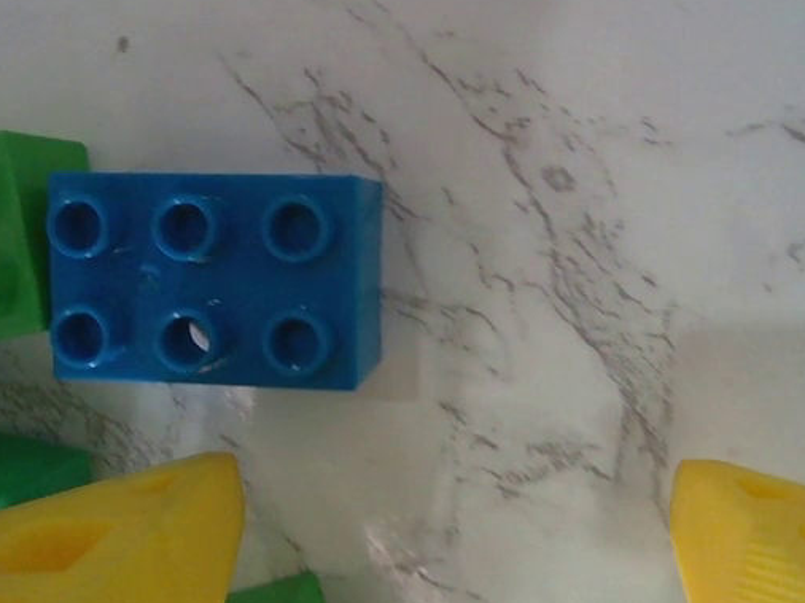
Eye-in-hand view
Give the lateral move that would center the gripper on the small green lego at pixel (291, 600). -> Left: 2.9 cm
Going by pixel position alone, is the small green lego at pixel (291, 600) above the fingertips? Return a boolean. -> False
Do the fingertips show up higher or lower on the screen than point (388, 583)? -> Higher
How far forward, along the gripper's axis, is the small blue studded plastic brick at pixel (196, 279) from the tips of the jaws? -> 1.0 cm
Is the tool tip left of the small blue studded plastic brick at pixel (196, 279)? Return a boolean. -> False
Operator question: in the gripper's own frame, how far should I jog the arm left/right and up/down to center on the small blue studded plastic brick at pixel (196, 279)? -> Left: 3.8 cm, up: 3.0 cm
